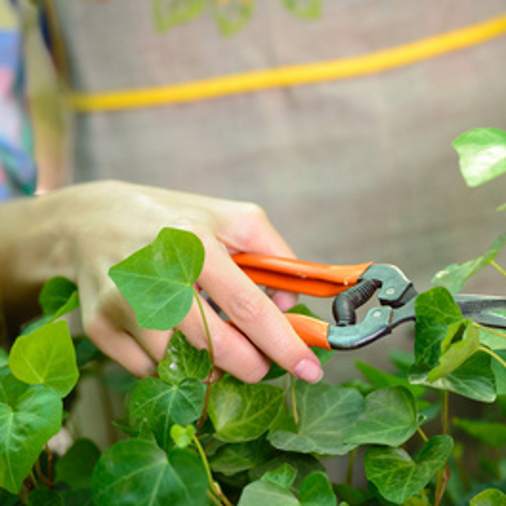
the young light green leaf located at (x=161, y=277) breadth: 46 mm.
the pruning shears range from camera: 657 mm.
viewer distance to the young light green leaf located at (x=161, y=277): 552 mm.
